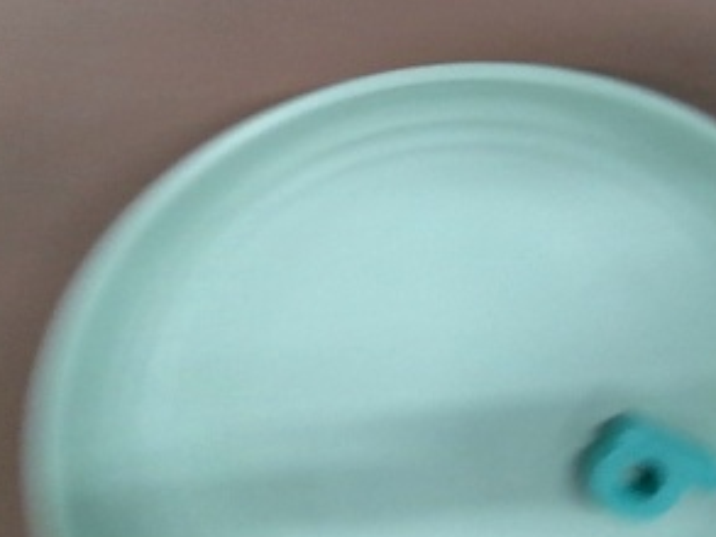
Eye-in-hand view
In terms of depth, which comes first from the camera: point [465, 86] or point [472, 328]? point [465, 86]
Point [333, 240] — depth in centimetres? about 21.7 cm
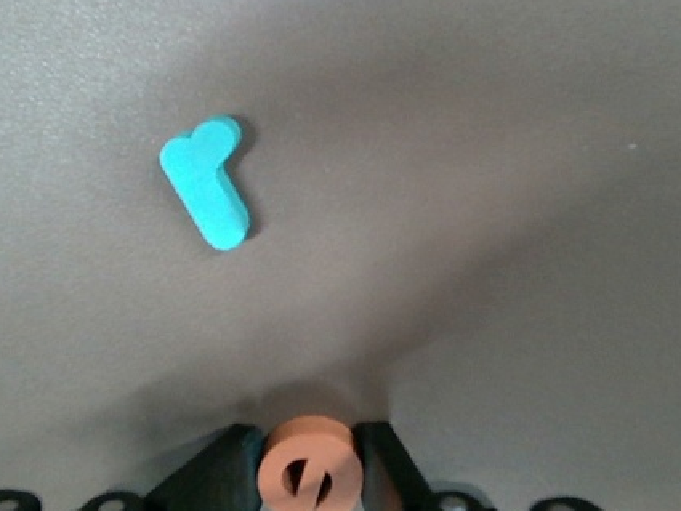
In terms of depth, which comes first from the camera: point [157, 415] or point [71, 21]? point [71, 21]
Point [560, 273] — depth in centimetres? about 14.2 cm
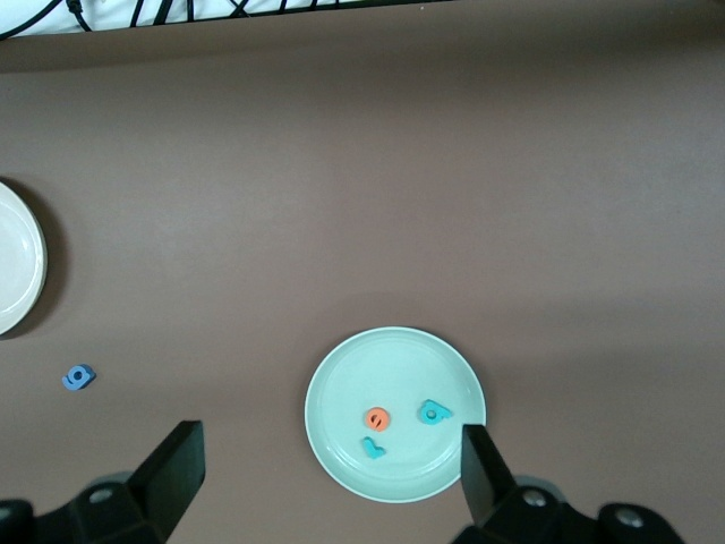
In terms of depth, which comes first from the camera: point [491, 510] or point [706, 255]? point [491, 510]
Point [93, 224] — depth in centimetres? about 51.3 cm
